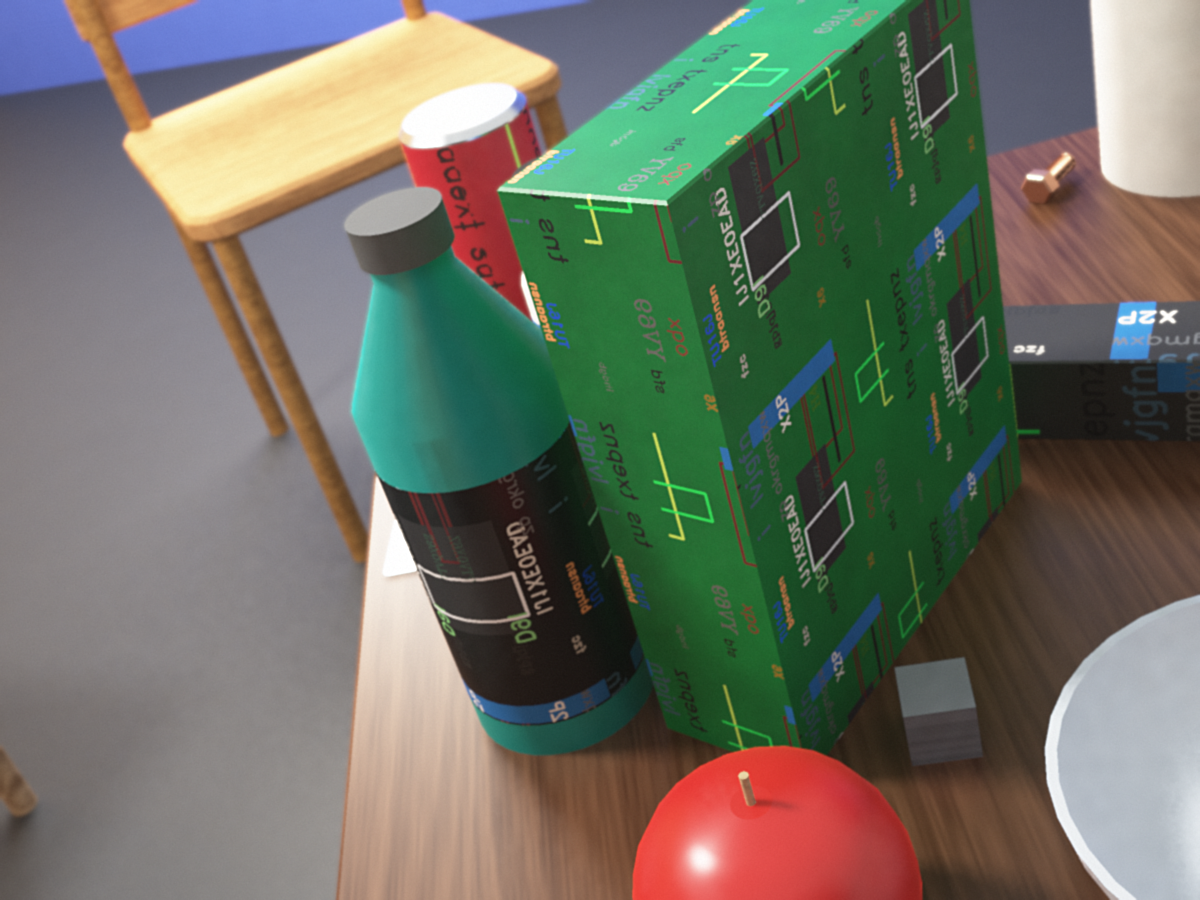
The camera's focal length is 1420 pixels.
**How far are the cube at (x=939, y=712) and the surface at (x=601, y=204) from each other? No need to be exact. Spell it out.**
one hundred ninety-four millimetres

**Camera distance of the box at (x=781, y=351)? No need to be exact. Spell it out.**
three hundred ninety-seven millimetres

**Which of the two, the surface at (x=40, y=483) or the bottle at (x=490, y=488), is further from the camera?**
the surface at (x=40, y=483)

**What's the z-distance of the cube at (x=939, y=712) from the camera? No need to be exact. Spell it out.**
four hundred thirty-seven millimetres

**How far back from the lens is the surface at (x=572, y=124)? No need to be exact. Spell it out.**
two thousand six hundred ninety-six millimetres

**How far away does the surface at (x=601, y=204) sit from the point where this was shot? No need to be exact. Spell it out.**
three hundred fifty-eight millimetres

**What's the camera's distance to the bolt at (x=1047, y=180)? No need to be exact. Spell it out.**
seven hundred twenty-one millimetres

